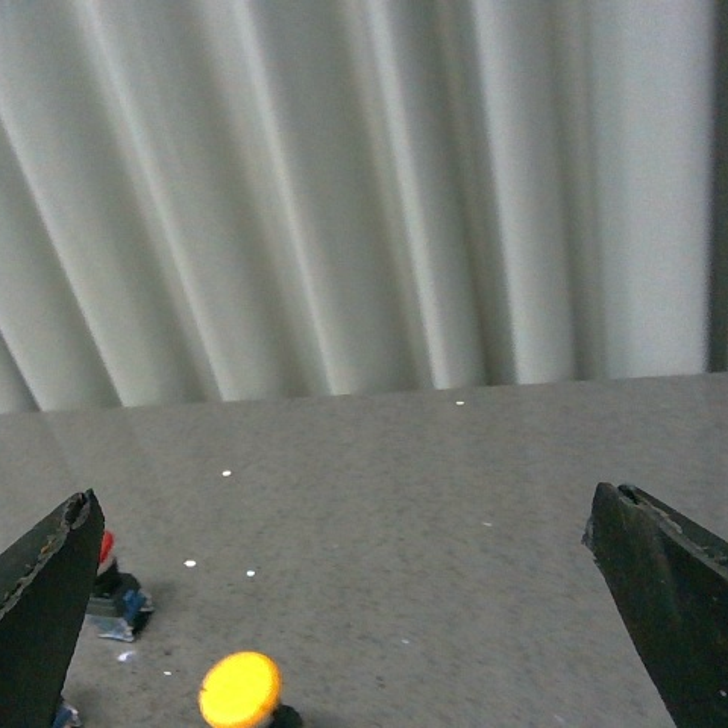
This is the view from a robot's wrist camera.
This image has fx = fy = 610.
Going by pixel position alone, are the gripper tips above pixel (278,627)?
yes
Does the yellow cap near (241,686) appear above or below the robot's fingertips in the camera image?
below
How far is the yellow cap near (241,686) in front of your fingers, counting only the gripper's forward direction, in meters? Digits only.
0.09
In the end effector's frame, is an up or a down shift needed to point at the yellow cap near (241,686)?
down
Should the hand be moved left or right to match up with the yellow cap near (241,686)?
left
